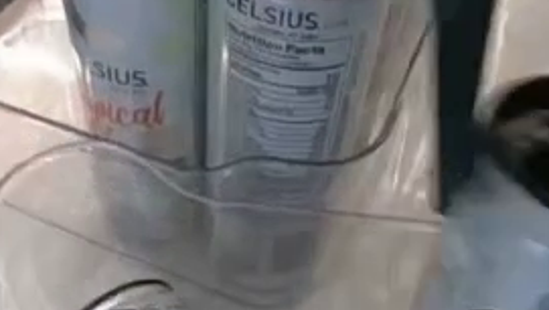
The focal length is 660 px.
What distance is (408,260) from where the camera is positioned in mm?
309

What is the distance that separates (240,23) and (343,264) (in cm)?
14.9

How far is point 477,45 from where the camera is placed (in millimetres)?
127

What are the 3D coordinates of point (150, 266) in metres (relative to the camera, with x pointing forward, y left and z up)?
(0.296, 0.057, -0.051)

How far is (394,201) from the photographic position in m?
0.333

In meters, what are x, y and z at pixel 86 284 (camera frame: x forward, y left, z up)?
(0.285, 0.084, -0.058)

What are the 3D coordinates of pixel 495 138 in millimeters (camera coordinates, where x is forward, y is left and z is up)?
(139, -46, 3)

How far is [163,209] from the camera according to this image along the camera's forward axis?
0.280 metres

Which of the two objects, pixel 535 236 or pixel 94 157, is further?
pixel 94 157

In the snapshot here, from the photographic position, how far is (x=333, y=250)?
12.20 inches

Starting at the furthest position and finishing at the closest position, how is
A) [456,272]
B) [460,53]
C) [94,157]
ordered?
[94,157], [456,272], [460,53]

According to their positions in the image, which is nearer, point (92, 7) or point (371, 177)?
point (92, 7)

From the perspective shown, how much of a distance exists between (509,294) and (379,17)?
0.092 m

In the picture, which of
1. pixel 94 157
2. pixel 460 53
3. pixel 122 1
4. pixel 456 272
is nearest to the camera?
pixel 460 53

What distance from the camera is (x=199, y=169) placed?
259 mm

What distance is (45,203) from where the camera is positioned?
31.5 centimetres

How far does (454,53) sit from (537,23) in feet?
1.180

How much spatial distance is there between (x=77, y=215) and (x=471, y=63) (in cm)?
22.9

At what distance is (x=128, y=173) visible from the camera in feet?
0.890

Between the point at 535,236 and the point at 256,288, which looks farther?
the point at 256,288

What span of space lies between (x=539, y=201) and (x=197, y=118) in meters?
0.142

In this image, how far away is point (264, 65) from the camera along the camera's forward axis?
198 mm

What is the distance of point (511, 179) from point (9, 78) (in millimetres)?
313
